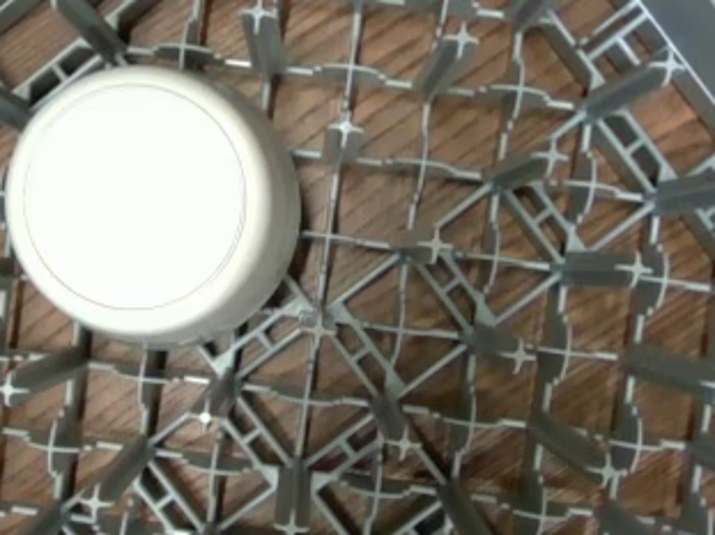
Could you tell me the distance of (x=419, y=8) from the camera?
0.356 m

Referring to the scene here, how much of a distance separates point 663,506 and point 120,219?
0.287 meters

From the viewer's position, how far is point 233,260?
0.264 m

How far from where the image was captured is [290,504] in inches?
13.26

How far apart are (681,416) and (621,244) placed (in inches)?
3.45

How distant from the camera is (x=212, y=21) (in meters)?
0.354

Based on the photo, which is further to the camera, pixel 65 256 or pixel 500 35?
pixel 500 35

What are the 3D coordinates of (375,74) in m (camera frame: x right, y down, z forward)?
(0.007, -0.086, 0.340)

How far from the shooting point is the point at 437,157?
0.359 meters

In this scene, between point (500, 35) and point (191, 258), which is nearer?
point (191, 258)

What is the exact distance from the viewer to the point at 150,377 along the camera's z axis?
1.131 feet

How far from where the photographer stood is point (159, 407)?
35.1 centimetres

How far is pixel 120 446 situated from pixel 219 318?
0.115 m

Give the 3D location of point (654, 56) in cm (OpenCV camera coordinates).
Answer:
(13.3, -9.6, 35.7)

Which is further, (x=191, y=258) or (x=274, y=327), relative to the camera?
(x=274, y=327)

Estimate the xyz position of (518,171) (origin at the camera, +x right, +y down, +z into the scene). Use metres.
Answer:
(0.063, -0.038, 0.306)

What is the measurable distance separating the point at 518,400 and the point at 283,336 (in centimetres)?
11.5

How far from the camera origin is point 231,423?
0.344m

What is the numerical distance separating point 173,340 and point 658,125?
248 mm

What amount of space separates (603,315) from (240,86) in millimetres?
203

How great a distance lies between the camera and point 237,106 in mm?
276
